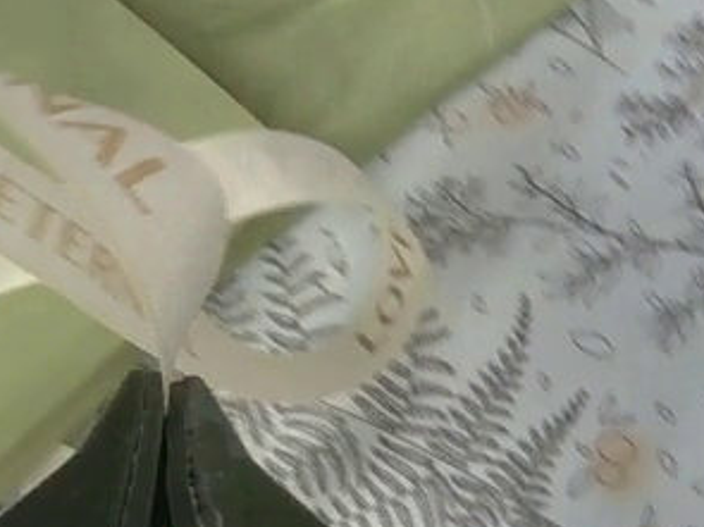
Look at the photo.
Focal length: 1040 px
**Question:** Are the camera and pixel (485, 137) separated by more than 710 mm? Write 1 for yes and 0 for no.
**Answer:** 0

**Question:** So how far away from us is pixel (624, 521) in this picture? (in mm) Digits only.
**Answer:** 270

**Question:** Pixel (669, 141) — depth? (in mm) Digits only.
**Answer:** 282

